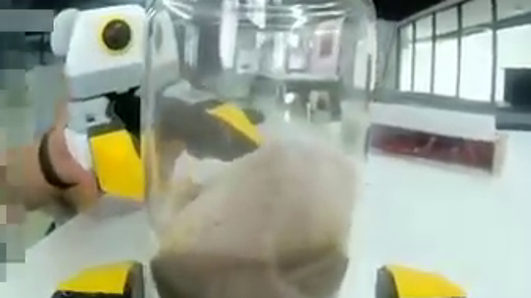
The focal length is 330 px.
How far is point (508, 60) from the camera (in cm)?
340.8
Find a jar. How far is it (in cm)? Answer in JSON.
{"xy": [260, 22], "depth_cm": 7.7}
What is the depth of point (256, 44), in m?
0.077
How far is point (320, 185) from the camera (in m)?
0.084
